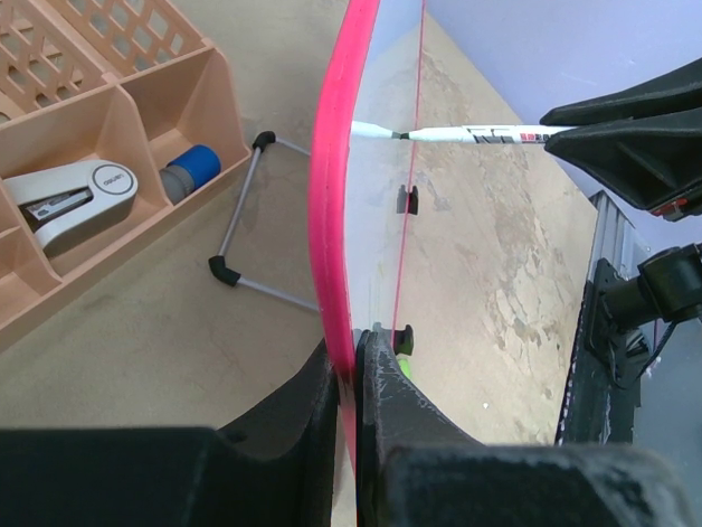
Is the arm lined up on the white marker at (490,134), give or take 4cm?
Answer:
no
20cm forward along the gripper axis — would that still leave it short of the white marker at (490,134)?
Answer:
no
